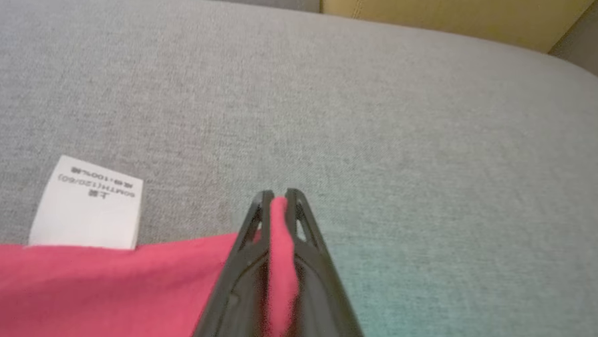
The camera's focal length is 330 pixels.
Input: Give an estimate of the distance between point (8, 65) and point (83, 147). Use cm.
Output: It's about 7.8 cm.
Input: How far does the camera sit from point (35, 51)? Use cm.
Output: 17.2 cm, roughly.
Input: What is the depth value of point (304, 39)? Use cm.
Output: Estimated at 23.5 cm.
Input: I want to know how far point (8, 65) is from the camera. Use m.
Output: Approximately 0.161 m.
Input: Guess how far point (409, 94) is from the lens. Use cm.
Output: That's 21.5 cm.
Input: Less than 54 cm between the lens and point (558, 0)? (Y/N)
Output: Y.
